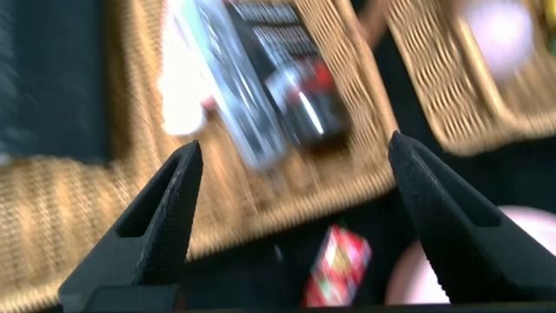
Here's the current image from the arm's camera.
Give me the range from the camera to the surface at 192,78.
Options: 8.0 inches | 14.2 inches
8.0 inches
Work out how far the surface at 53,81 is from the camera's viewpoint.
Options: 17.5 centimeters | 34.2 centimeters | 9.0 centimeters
17.5 centimeters
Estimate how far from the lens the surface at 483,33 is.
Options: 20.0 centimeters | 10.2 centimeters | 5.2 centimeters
20.0 centimeters
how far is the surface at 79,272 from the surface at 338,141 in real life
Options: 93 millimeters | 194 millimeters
194 millimeters
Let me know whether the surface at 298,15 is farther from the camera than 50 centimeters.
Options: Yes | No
No
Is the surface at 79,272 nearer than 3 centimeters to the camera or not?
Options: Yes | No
No
